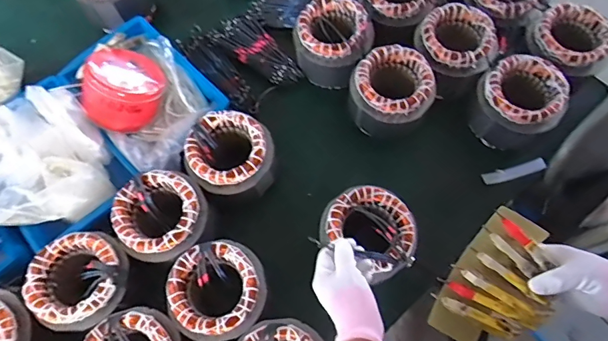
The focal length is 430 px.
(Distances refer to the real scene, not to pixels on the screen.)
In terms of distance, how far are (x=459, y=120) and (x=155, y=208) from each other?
59.7 centimetres

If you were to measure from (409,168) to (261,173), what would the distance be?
1.163 feet

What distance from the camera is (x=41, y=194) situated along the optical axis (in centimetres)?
66.0

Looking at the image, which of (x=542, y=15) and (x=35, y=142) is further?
(x=542, y=15)

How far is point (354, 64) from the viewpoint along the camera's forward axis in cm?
79.7

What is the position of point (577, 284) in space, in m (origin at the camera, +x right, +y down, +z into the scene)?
(0.306, 0.128, 0.485)

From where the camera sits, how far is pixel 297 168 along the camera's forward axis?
91.4cm

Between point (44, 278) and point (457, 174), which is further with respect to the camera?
point (457, 174)

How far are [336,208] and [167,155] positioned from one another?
30.5 cm

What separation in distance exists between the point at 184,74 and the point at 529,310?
69.7cm

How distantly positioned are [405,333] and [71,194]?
1.172 metres

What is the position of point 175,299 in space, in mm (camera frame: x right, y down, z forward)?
(-187, 188, 632)

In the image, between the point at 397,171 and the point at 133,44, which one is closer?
the point at 133,44

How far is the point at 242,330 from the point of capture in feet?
2.130

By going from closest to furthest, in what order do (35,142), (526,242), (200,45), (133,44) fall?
(526,242)
(35,142)
(133,44)
(200,45)

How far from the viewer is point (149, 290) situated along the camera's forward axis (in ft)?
2.186

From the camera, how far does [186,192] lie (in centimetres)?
69.4

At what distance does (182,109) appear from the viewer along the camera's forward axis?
828 mm

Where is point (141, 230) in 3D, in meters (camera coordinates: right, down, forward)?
(-0.270, 0.100, 0.721)

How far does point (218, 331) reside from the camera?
0.619 m

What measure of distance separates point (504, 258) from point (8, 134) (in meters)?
0.795

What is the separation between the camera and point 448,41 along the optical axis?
2.783 ft

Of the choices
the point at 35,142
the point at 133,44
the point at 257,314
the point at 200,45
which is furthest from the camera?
the point at 200,45
